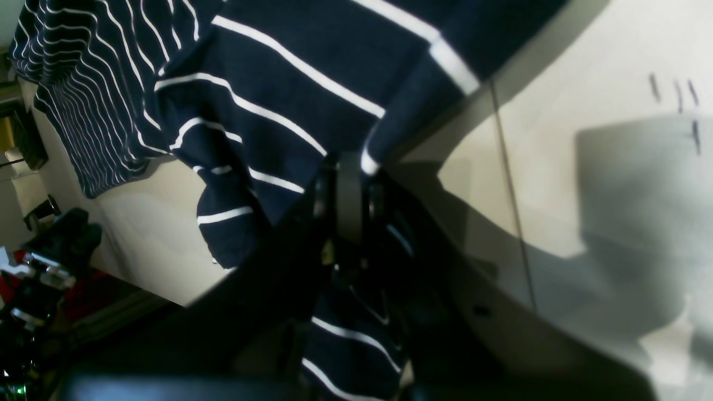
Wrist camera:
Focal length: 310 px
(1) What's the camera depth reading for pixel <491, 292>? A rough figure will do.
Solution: 6 cm
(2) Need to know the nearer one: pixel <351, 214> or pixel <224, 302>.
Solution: pixel <224, 302>
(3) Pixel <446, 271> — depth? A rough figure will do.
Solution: 7 cm
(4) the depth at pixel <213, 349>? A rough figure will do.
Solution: 5 cm
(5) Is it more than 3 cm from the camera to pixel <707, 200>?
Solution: yes
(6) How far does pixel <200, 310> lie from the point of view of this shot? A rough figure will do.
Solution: 6 cm
